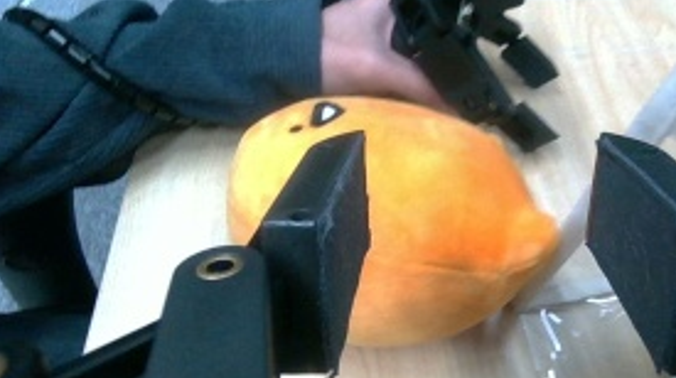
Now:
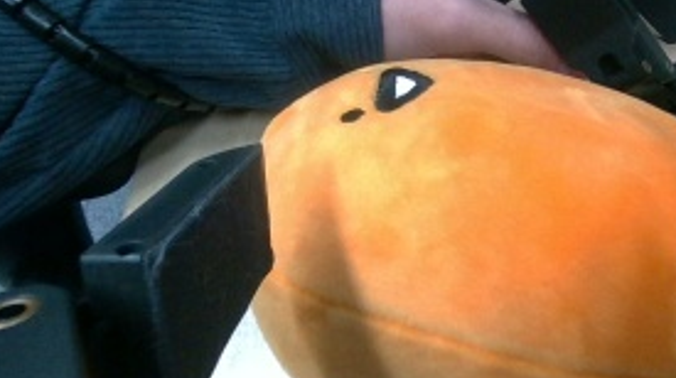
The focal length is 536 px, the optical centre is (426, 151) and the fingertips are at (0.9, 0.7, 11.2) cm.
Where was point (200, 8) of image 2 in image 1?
[193, 52]
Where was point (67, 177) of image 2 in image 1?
[86, 168]
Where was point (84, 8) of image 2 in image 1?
[109, 48]
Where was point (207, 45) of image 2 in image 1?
[196, 78]
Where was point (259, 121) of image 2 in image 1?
[227, 133]
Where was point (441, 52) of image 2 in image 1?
[361, 90]
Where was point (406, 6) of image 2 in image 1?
[338, 57]
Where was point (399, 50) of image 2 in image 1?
[332, 87]
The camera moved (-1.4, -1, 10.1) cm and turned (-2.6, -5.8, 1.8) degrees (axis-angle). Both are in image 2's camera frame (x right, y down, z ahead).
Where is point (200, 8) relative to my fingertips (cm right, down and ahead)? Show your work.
Match in image 1: (193, 52)
Lens distortion: small
Corrected for the turn = (193, 52) rotated by (2.6, 5.8, -1.8) degrees = (250, 37)
Parallax in x = 250 - 200 = 50 px
Pixels from centre = 250 - 426 = -176 px
Depth = (focal length * move right - pixels from centre * move ahead) / parallax = (536 * (-1.4) - (-176) * 10.1) / 50 = (-750.4 - (-1777.6)) / 50 = 1027.2 / 50 = 20.5 cm
Right of the camera = (x - centre x) * depth / focal length = (200 - 426) * 20.5 / 536 = -8.6 cm
Down from the camera = (y - centre y) * depth / focal length = (8 - 151) * 20.5 / 536 = -5.5 cm
Offset = (right, down, depth) - fingertips = (-8.6, -5.5, 20.5) - (0.9, 0.7, 11.2) = (-9.5, -6.2, 9.3) cm
Between the fingers? no
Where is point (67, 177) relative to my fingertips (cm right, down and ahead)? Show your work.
Match in image 1: (86, 168)
Lens distortion: small
Corrected for the turn = (86, 168) rotated by (2.6, 5.8, -1.8) degrees = (158, 153)
Parallax in x = 158 - 67 = 91 px
Pixels from centre = 158 - 426 = -268 px
Depth = (focal length * move right - pixels from centre * move ahead) / parallax = (536 * (-1.4) - (-268) * 10.1) / 91 = (-750.4 - (-2706.8)) / 91 = 1956.4 / 91 = 21.5 cm
Right of the camera ~ -14.6 cm
Down from the camera ~ 1.1 cm
Offset = (right, down, depth) - fingertips = (-14.6, 1.1, 21.5) - (0.9, 0.7, 11.2) = (-15.5, 0.4, 10.3) cm
Between the fingers? no
